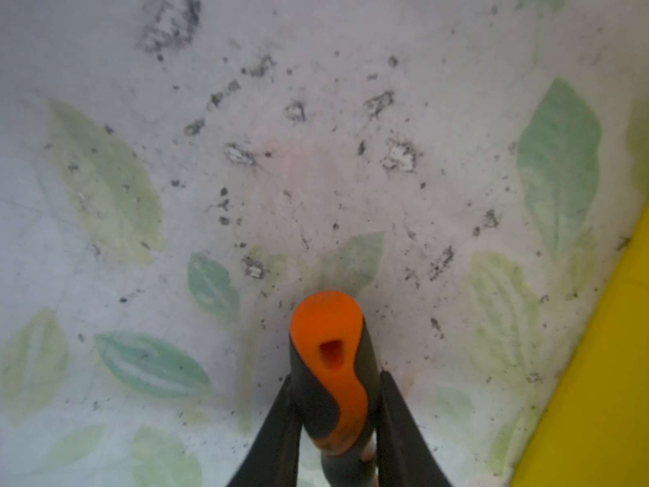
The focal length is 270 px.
Point (367, 227) is at a depth of 9 cm.
From where the picture was taken, point (601, 384) is about 9 cm away.
Between point (172, 396) and point (400, 49), the nearer to the camera turns out to be point (400, 49).
The picture puts point (136, 217) at a depth of 8 cm.
Point (467, 116) lies at roughly 8 cm from the camera.
